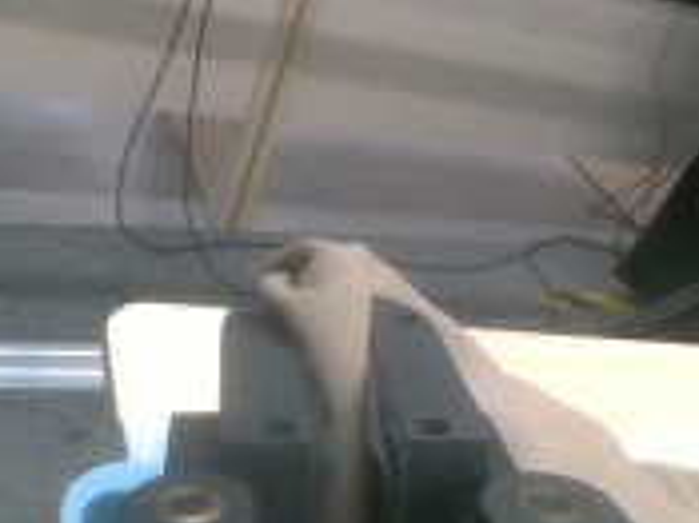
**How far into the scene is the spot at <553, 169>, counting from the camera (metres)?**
2.379

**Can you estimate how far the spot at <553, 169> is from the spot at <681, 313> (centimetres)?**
77.8

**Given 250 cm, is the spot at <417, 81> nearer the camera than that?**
Yes

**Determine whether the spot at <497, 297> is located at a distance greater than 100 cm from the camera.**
Yes

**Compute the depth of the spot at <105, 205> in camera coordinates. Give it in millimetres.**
1562

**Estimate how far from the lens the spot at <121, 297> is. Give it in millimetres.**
1383

